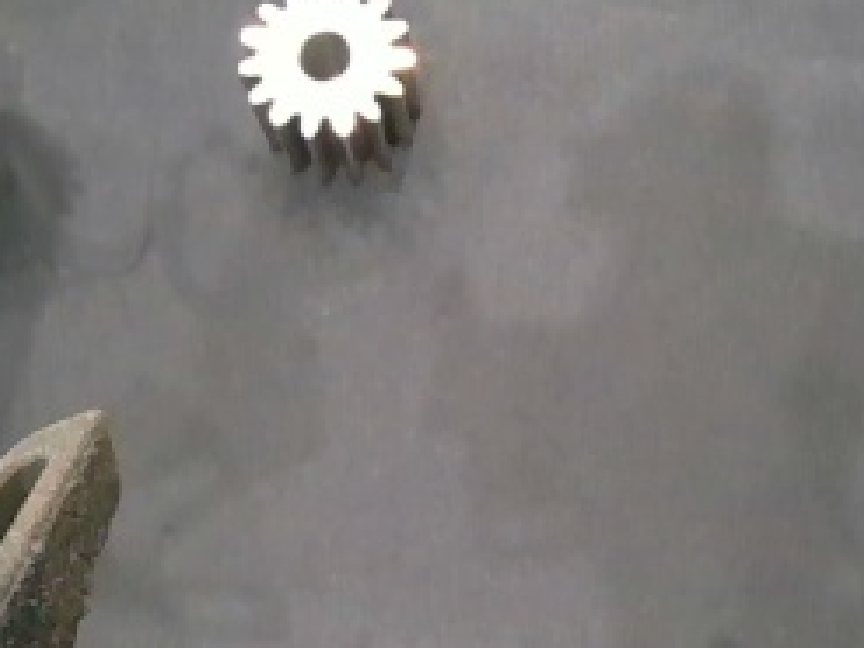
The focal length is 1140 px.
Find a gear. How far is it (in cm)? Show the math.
Position in the image: (330, 71)
Edge pixels: (253, 107), (413, 47)
Size in the image = sqrt((413 - 253)^2 + (107 - 47)^2) = 171 px
Physical size ≈ 4.9 cm
Depth = focal length * physical size / size in the image = 1140 * 4.9 / 171 = 32.7 cm
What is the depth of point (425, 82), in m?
0.35
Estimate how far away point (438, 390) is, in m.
0.34
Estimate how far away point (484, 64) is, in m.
0.35
